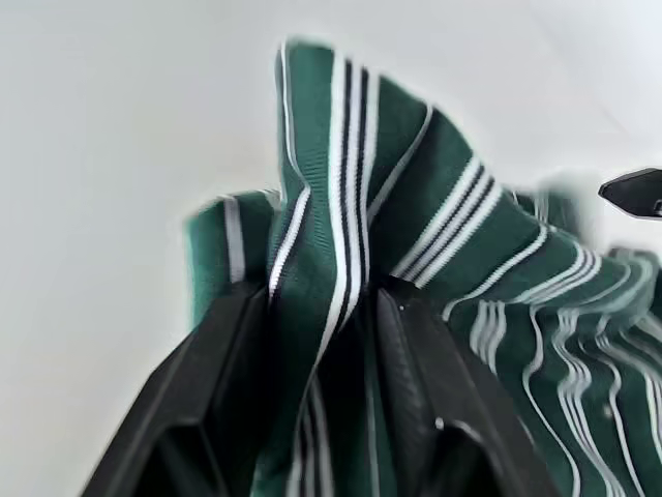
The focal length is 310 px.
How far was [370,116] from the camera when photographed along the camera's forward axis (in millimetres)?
75

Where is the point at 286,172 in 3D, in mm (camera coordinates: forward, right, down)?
(81, -13, -24)

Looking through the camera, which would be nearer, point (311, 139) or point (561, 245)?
point (311, 139)

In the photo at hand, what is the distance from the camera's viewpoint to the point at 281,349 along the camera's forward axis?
78 millimetres

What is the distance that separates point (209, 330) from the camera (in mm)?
63

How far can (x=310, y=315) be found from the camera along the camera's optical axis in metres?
0.075

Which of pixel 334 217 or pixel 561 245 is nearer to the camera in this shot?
pixel 334 217

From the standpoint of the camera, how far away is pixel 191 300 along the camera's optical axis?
8.5 centimetres

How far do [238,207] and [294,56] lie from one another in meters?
0.041

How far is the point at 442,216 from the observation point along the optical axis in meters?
0.089

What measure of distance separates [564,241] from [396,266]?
0.197 ft

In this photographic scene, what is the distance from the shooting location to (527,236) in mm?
99

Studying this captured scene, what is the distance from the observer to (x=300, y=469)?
7.8 cm

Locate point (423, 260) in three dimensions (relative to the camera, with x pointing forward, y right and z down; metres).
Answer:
(0.095, 0.027, -0.002)

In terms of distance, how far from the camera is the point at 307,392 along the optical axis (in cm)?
8.1

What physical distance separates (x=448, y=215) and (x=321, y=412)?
6.4 cm

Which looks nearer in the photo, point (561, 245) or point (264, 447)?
point (264, 447)

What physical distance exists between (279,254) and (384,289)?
2.8 centimetres

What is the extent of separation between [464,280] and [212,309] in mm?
77

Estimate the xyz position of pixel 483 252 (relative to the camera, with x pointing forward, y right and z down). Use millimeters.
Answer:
(97, 46, -4)

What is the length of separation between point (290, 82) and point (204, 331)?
61 mm
